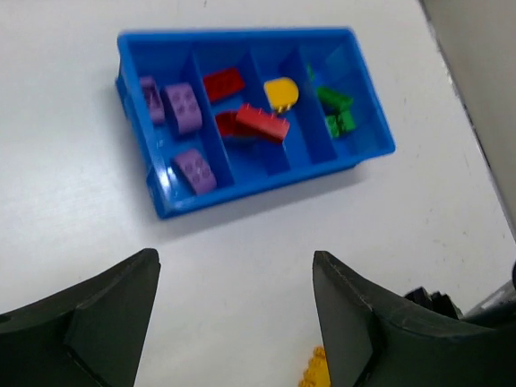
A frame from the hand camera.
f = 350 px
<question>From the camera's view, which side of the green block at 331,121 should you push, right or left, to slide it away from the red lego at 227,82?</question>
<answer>left</answer>
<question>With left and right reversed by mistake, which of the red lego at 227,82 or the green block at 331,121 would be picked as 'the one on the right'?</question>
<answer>the red lego</answer>
